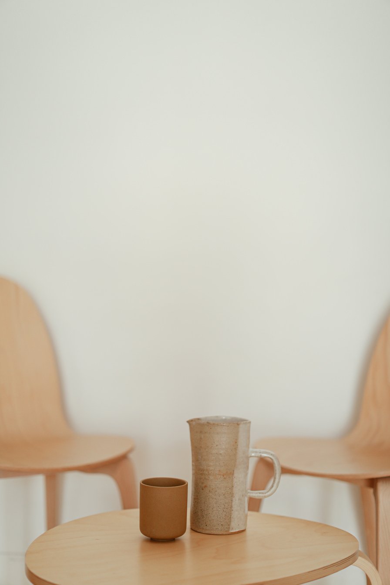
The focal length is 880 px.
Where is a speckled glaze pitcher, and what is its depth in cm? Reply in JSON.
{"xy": [223, 474], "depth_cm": 148.2}
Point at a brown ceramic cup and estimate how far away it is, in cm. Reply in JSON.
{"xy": [163, 508], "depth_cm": 143.3}
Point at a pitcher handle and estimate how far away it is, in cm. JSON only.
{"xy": [275, 474], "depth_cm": 156.0}
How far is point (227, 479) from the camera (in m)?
1.483
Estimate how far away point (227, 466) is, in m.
1.484
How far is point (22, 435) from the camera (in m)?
2.313
